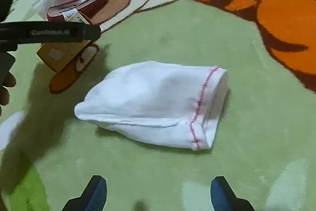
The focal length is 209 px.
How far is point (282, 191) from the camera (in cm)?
14.3
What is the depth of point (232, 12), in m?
0.222
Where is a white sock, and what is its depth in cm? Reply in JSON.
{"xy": [158, 103], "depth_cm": 16.4}
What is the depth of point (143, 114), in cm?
16.8
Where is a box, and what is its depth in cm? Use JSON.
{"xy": [60, 55], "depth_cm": 24.3}
